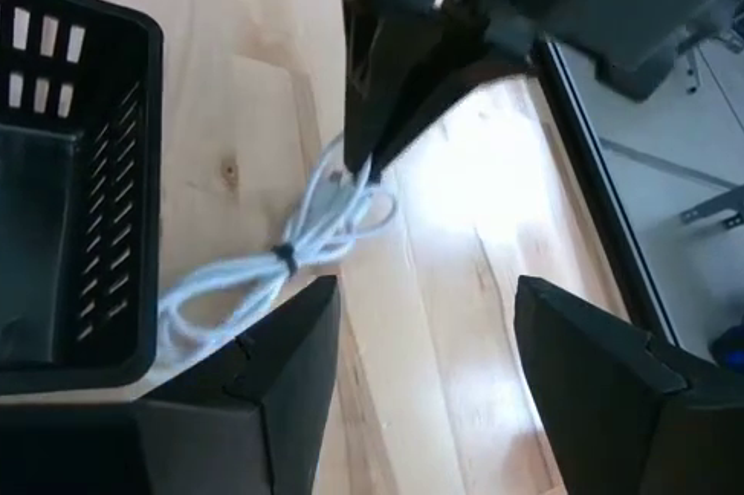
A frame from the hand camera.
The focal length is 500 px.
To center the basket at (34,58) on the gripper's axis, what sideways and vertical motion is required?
12.0 cm left, 4.8 cm up
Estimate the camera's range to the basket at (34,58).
Around 15.1 cm
